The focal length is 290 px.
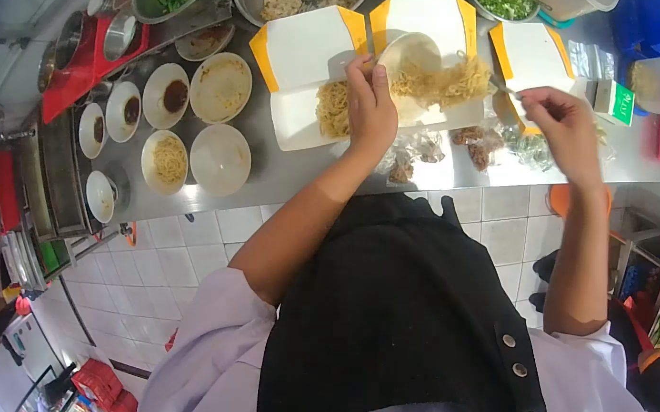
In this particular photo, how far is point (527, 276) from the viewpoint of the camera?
1508mm

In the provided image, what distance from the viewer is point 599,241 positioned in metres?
0.252

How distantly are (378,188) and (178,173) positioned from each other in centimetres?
48.3

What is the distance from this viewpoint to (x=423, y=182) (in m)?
0.613

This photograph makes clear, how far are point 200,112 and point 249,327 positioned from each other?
514mm

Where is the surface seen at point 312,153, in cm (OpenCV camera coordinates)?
(-3.8, -11.2, 62.1)

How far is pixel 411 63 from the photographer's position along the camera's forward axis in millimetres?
461

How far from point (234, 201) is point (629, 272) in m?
1.676

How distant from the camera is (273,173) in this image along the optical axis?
2.142ft

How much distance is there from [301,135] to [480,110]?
37.1 cm

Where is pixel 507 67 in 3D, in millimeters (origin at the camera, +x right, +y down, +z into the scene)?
(355, -302, 483)

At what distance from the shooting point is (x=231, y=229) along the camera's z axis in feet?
5.412

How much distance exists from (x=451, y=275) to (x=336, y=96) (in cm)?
41.6

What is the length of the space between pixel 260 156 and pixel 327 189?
0.963 ft

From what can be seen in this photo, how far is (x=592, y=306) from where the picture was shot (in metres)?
0.263

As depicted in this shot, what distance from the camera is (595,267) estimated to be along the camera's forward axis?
10.21 inches

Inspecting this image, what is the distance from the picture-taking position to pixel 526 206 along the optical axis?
4.496ft

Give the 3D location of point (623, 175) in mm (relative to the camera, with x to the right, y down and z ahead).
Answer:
(958, -124, 599)
